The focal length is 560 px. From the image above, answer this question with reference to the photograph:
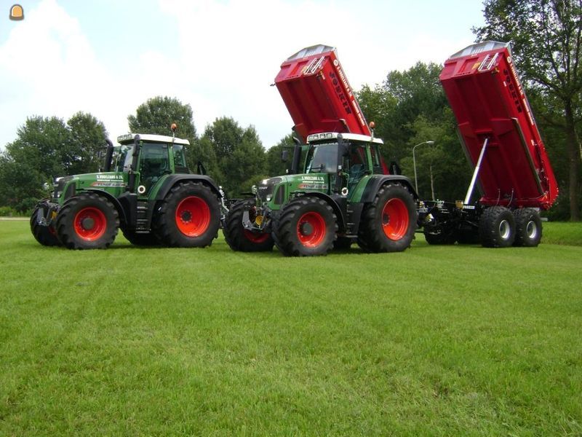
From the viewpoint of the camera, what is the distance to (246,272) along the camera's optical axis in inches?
314

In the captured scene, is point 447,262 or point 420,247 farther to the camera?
point 420,247

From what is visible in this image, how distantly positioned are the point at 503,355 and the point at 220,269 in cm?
523

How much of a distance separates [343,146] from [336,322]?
7165 mm

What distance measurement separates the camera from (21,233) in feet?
67.6

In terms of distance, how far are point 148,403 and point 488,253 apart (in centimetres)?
1036

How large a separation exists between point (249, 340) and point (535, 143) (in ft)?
38.5

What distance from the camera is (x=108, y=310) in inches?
204

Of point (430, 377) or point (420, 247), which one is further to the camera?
point (420, 247)

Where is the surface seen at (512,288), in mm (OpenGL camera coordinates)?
(2593, -822, -6609)

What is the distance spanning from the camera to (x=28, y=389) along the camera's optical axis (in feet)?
10.7

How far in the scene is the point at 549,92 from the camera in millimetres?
26141

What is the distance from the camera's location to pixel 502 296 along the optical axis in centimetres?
611

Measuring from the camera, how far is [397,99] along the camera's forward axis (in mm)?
60375

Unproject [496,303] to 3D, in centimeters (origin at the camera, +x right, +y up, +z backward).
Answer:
(207, -85, -568)

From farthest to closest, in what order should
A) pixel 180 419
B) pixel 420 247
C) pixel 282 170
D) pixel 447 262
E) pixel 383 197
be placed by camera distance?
pixel 282 170, pixel 420 247, pixel 383 197, pixel 447 262, pixel 180 419

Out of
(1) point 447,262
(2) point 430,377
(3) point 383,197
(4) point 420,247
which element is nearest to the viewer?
(2) point 430,377

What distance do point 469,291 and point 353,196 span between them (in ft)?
17.9

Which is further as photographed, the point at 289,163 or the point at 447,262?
the point at 289,163

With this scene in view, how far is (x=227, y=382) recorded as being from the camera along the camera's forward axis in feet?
11.0

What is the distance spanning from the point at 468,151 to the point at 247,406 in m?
12.5

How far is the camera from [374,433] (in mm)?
2734

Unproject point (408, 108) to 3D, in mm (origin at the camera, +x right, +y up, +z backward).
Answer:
(11081, 10327, -53250)
